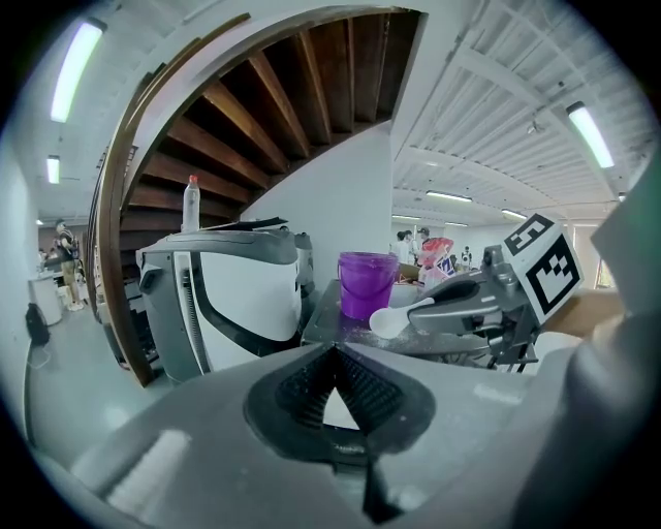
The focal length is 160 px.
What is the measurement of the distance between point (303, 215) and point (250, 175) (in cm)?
64.9

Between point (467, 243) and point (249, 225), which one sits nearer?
point (249, 225)

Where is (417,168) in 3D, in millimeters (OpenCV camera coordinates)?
(1602, -1818, 2416)

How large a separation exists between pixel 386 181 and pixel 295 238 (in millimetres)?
1164

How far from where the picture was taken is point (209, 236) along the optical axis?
1.395ft

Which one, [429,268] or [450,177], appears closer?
[429,268]

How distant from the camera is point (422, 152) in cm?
184.8

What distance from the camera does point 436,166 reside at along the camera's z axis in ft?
7.18

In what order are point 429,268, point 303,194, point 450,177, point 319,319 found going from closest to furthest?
point 319,319 → point 429,268 → point 303,194 → point 450,177

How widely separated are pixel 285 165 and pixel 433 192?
3.39 meters

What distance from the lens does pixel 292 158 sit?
4.663 feet

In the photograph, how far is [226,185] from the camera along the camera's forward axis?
3.889ft

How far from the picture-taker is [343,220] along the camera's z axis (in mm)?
1598

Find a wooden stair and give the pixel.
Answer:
(280, 115)

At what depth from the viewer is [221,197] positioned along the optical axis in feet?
4.09

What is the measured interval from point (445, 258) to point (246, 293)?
2.335 ft

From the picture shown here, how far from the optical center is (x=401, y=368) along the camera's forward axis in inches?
2.43

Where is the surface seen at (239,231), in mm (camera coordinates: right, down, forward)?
(-311, -116, 475)
